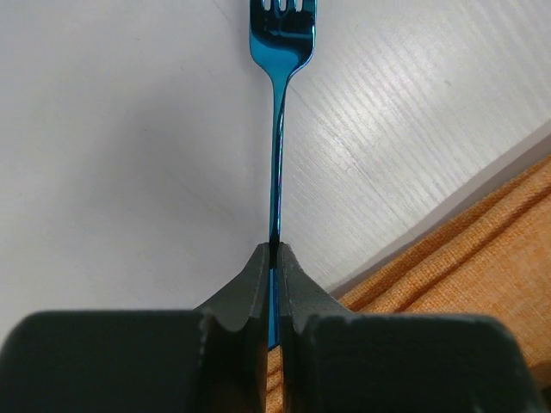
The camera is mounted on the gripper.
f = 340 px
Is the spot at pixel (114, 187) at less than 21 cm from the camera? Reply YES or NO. YES
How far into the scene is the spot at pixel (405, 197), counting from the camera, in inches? ~6.1 in
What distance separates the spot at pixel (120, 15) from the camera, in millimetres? ~133 mm
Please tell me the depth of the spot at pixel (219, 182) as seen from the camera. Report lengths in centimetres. ~15.4 cm
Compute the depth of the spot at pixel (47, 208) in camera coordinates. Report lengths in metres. ~0.159 m
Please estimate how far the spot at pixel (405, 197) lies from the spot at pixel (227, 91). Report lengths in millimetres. ~92 mm
